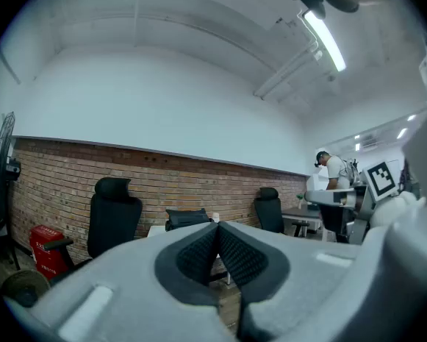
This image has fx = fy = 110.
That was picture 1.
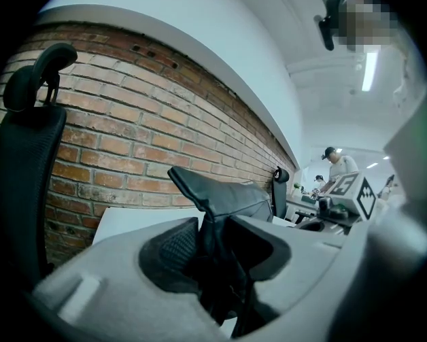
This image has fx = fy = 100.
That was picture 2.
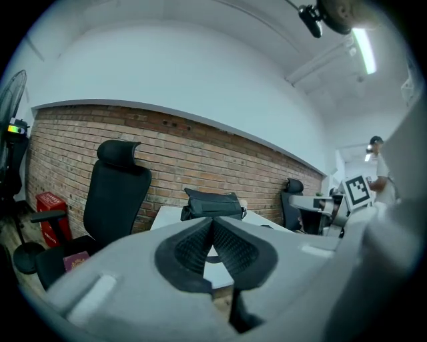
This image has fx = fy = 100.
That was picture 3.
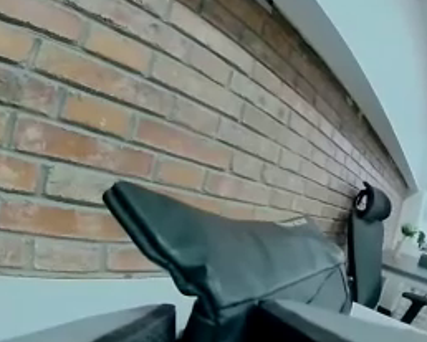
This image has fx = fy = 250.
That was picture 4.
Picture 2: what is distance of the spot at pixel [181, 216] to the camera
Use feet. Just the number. 1.3
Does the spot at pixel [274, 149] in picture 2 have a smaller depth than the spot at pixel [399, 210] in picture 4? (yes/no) yes
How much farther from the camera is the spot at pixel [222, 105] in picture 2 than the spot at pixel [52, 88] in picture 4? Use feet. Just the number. 0.6
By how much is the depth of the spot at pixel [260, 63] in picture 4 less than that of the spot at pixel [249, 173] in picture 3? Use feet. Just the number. 1.1
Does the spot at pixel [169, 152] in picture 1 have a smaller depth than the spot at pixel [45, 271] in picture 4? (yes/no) no
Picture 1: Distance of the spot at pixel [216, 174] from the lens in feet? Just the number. 4.1
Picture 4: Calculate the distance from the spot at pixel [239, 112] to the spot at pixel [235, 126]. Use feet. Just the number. 0.1
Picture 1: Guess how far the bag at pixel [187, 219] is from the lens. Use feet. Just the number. 2.3
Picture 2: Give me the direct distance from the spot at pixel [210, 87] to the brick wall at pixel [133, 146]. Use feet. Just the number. 1.5
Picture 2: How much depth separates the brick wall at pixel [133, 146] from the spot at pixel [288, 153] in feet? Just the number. 3.3
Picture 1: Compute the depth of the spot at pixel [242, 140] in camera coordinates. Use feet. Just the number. 4.3
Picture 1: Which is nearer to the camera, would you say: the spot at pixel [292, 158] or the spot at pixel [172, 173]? spot at pixel [172, 173]
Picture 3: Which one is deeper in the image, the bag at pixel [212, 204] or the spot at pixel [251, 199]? spot at pixel [251, 199]
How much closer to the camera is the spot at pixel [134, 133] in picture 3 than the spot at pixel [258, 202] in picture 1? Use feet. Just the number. 2.2
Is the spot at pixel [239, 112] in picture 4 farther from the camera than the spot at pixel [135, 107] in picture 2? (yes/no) yes
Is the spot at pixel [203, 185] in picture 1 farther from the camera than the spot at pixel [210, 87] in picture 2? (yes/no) yes
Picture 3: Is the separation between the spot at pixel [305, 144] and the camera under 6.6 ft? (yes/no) yes
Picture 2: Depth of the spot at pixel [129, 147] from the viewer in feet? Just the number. 1.0
